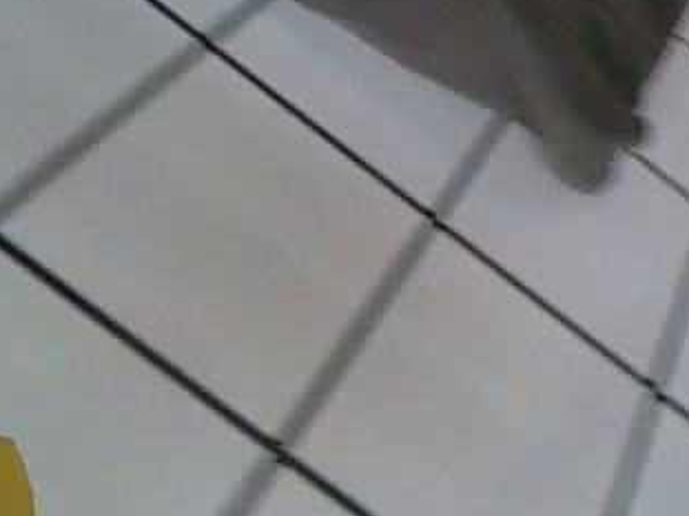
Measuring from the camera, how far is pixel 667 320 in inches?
12.77

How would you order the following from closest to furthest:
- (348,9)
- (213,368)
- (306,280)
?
1. (213,368)
2. (306,280)
3. (348,9)

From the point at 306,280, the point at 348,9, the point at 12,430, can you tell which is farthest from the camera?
the point at 348,9

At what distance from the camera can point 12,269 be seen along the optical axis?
9.54 inches

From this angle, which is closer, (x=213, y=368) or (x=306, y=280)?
(x=213, y=368)

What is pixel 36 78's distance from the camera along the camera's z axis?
10.68 inches

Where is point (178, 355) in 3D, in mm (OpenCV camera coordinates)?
(-44, 26, 248)

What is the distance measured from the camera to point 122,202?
263mm

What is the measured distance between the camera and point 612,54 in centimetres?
32.0

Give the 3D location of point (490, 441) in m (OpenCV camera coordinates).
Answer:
(0.045, 0.056, 0.271)

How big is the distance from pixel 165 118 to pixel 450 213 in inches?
4.00

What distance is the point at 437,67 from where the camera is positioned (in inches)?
12.46

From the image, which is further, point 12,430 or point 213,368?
point 213,368

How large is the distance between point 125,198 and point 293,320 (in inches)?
2.38

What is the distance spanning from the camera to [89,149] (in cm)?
26.7

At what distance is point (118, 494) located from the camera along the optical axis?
0.227 m

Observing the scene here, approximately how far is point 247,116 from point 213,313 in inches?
2.86

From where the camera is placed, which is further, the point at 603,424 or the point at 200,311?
the point at 603,424

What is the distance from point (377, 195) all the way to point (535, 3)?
87mm

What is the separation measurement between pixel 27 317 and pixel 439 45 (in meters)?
0.161

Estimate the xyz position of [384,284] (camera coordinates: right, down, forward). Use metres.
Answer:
(0.013, 0.008, 0.284)

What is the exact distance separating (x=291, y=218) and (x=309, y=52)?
7.2 centimetres

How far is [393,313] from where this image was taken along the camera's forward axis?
0.919ft
